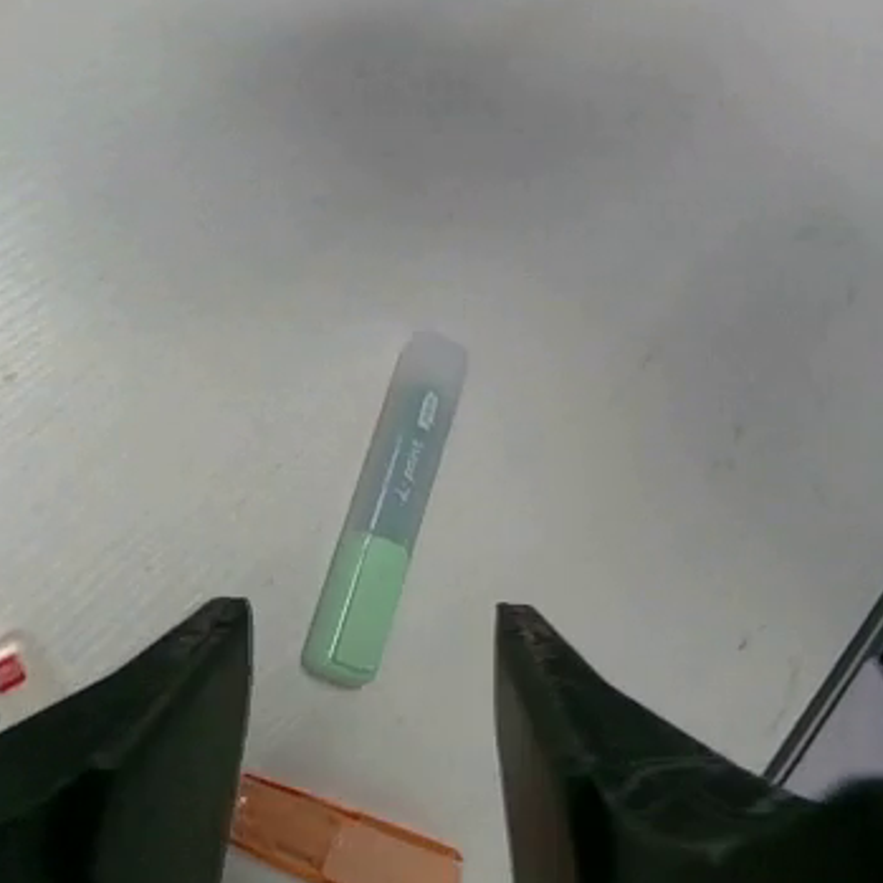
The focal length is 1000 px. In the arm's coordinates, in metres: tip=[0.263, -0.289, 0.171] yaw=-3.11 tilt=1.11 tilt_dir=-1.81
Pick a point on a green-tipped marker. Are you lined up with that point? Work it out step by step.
Green-tipped marker: pixel (352, 623)
Where the gripper would land if lowered straight down: (130, 642)
Offset right in the image ≈ 0.066 m
Offset up in the image ≈ 0.007 m
Image right, in the arm's axes = (cos(yaw), sin(yaw)) = (cos(-3.11), sin(-3.11)) = (-1.000, -0.032)
Image up, in the arm's axes = (-sin(yaw), cos(yaw)) = (0.032, -1.000)
Move = offset right * image right + offset up * image up = 0.066 * (-1.000, -0.032) + 0.007 * (0.032, -1.000) = (-0.066, -0.009) m
Goal = tip + move = (0.263, -0.289) + (-0.066, -0.009) = (0.197, -0.298) m
Distance to move = sqrt((-0.066)^2 + (-0.009)^2) = 0.067 m
Lined up (within 0.02 m)? 0.067 >= 0.02, so no
